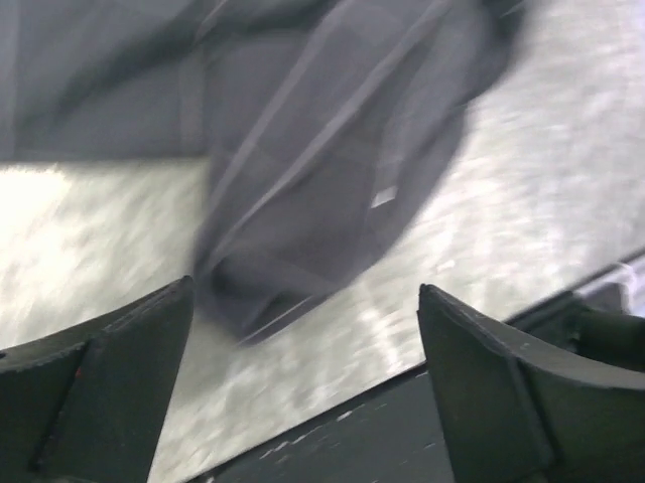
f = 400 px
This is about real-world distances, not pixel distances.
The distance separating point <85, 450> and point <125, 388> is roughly 1.8 centimetres.
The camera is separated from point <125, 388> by 10.0 centimetres.
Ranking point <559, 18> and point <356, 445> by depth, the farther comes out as point <559, 18>.
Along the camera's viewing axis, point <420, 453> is 32.5 centimetres out.
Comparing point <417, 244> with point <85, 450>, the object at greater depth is point <417, 244>.
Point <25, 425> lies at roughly 6.7 centimetres from the camera.
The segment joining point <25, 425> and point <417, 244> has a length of 29.1 centimetres.
